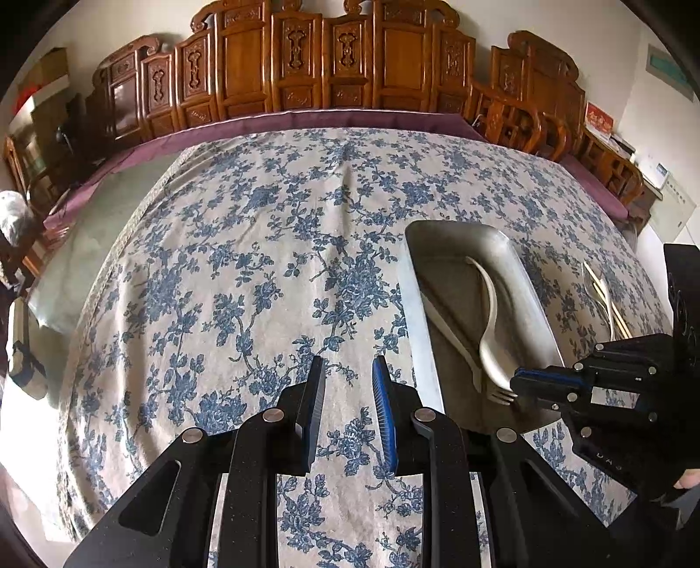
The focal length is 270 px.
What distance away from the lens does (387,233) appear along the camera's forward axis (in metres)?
0.318

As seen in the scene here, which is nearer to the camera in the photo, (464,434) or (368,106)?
(464,434)

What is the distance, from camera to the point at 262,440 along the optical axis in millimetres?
67

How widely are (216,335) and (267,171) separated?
0.303 meters

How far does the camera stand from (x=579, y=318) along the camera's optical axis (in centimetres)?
25.5

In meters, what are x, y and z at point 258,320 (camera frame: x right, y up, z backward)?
(-0.086, -0.022, -0.245)

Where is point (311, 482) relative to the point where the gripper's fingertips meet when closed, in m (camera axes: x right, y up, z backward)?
(-0.029, -0.104, -0.036)

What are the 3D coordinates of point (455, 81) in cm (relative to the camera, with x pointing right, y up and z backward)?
(48.6, 99.0, -86.6)

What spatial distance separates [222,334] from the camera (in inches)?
9.22

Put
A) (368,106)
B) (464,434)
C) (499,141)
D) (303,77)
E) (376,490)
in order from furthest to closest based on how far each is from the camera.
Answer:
(368,106), (303,77), (499,141), (376,490), (464,434)

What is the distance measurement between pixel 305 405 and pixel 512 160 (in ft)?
2.279

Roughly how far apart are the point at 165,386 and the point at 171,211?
28.9 cm

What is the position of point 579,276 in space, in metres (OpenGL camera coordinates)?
(0.350, 0.031, -0.297)

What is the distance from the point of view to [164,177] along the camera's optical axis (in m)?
0.415

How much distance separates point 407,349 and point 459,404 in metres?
0.068

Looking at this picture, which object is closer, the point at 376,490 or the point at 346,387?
the point at 376,490

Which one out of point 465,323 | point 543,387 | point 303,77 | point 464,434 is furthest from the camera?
point 303,77

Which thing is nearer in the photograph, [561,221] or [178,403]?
[178,403]

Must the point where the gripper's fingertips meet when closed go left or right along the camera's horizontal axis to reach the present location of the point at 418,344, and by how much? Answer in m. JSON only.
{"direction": "right", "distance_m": 0.055}

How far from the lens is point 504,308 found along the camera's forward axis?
0.850 ft

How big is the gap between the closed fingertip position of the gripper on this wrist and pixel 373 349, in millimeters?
104

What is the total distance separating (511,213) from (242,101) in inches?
46.37

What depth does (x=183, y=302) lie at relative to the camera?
0.827 feet

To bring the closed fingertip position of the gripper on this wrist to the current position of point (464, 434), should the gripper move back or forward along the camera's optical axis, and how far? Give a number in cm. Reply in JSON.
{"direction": "back", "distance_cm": 5.9}

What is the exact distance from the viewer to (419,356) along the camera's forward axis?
20.4 cm

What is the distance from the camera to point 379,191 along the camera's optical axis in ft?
1.219

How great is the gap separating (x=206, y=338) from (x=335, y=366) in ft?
0.417
